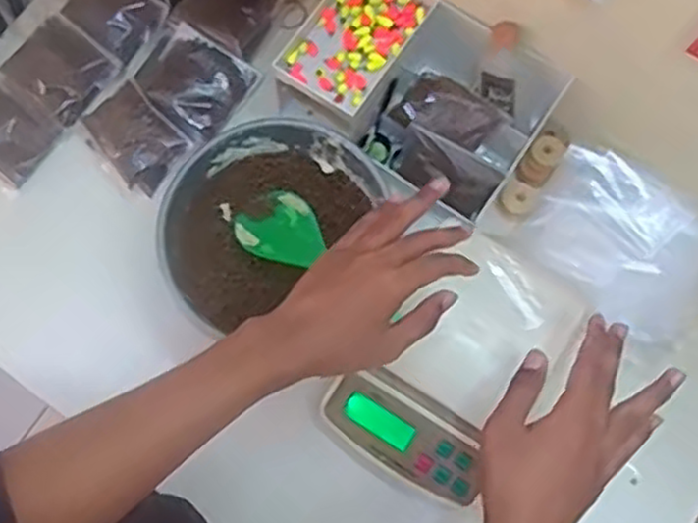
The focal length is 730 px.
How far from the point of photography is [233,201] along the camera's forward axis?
0.663m

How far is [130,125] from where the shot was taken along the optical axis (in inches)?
27.17

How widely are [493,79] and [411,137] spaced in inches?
3.49

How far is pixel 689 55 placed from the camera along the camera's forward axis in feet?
1.819

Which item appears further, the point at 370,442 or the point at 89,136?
the point at 89,136

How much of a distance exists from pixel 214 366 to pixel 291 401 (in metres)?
0.197

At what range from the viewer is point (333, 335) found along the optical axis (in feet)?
1.573

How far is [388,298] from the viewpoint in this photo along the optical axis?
48.8 cm

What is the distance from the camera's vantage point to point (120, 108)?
0.699m

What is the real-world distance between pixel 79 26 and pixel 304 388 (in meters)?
0.436

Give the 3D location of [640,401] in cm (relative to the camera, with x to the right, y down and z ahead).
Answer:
(19.6, 9.4, 51.1)

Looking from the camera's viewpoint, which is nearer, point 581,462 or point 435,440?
point 581,462

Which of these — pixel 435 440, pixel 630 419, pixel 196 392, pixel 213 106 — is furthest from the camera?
pixel 213 106

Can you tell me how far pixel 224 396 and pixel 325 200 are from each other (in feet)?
0.887

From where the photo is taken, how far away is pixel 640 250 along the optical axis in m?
0.681

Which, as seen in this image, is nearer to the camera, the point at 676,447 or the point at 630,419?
the point at 630,419

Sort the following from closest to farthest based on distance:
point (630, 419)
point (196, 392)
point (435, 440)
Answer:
1. point (196, 392)
2. point (630, 419)
3. point (435, 440)

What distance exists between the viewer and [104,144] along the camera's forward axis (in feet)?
2.294

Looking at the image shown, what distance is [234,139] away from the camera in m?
0.638

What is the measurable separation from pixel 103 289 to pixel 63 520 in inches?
13.41

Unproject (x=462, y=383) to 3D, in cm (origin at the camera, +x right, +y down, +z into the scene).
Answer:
(9.8, 10.5, 64.6)

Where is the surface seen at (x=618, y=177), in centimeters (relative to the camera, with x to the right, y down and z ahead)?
(24.6, -7.8, 68.5)

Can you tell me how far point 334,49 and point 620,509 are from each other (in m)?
0.483
